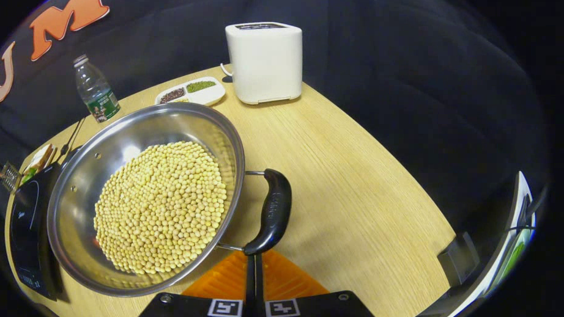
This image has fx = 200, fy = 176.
(1) Point to a wooden table.
Solution: (350, 194)
(2) Point to the white toaster, then give the depth in centimetres.
Solution: (264, 60), 26.2 centimetres
(3) Based on this photo, what's the distance between the point at (148, 280) and the point at (123, 113)? Tell me briefly.
Solution: approx 34.7 centimetres
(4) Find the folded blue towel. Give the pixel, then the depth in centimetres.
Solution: The camera can't see the folded blue towel from here.
(5) I'm trying to tell which is farther from the camera, the point at (278, 261) or the point at (328, 159). Tell me briefly.
Solution: The point at (328, 159), by depth.
